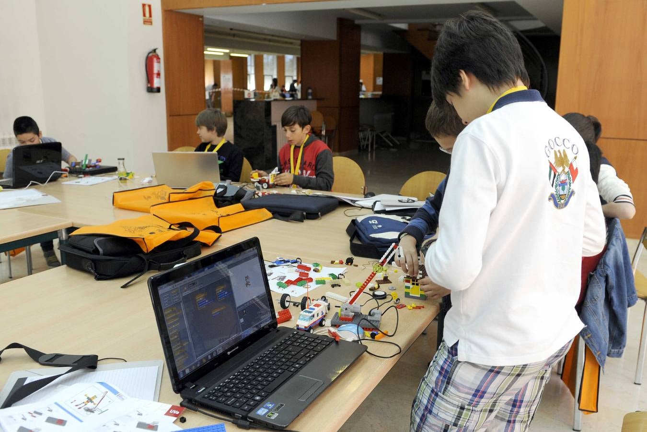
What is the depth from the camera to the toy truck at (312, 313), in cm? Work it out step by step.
Edges: (296, 328), (328, 303)
True size across the view ≈ 12.2 cm
Size in pixels = √((328 − 296)² + (328 − 303)²) = 41 px
Focal length ≈ 510 px
Depth = focal length × true size ÷ size in pixels = 510 × 12.2 ÷ 41 = 151.8 cm
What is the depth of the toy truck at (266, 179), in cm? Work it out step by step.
Edges: (250, 176), (279, 172)
True size across the view ≈ 21.1 cm
Size in pixels = √((279 − 250)² + (176 − 172)²) = 29 px
Depth = focal length × true size ÷ size in pixels = 510 × 21.1 ÷ 29 = 371.1 cm
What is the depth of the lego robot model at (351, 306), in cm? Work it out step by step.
Edges: (397, 245), (331, 326)
True size across the view ≈ 31.6 cm
Size in pixels = √((397 − 331)² + (326 − 245)²) = 104 px
Depth = focal length × true size ÷ size in pixels = 510 × 31.6 ÷ 104 = 155.0 cm
